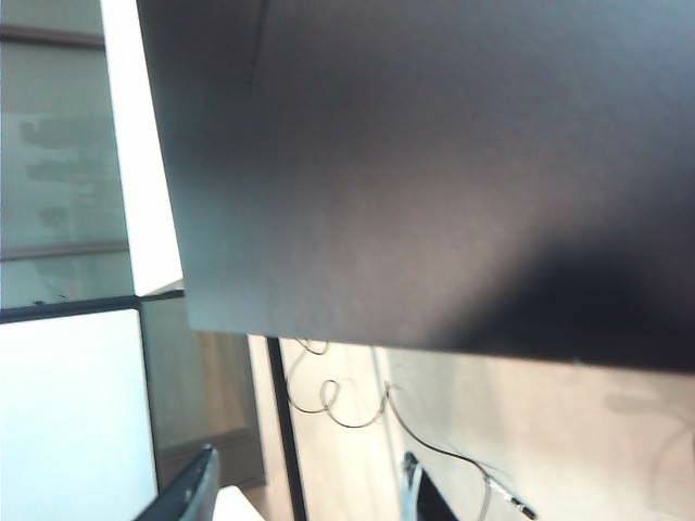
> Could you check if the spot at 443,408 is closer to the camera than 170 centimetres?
Yes
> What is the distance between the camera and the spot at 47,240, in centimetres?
221
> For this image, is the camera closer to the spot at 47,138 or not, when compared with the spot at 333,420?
No
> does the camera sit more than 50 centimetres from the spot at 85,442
Yes
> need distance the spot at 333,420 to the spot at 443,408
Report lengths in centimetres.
67
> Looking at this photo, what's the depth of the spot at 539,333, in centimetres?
7
